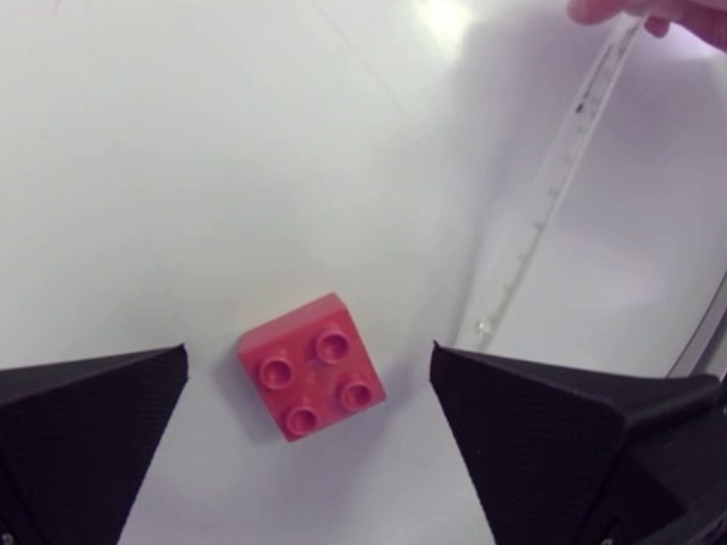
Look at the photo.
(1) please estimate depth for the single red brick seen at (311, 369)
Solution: 103 mm
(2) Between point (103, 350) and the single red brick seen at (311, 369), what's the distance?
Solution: 69 mm
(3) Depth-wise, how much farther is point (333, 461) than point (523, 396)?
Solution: 60 mm
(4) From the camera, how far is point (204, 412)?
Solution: 115 mm
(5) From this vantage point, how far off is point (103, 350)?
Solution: 104 mm
